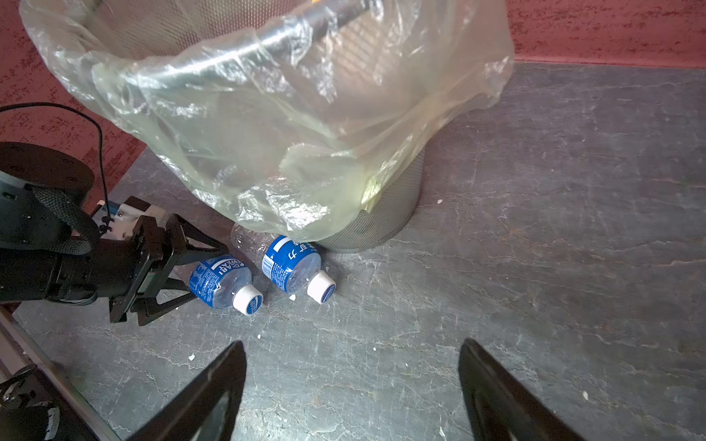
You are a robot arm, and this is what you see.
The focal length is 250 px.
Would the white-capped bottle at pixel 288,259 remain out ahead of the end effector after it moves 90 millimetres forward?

Yes.

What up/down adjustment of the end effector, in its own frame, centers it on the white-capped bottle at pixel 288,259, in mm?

The gripper should go 92 millimetres down.

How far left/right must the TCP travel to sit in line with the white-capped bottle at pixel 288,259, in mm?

Best guess: 70 millimetres to the left.

